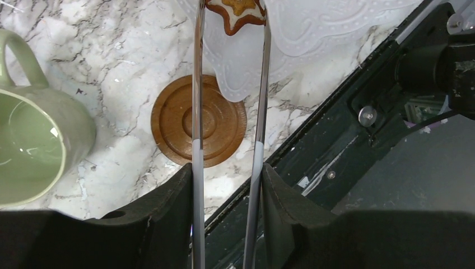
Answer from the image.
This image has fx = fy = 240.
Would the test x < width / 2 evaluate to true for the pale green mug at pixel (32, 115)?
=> Yes
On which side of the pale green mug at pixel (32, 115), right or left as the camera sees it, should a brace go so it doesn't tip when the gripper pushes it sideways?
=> Left
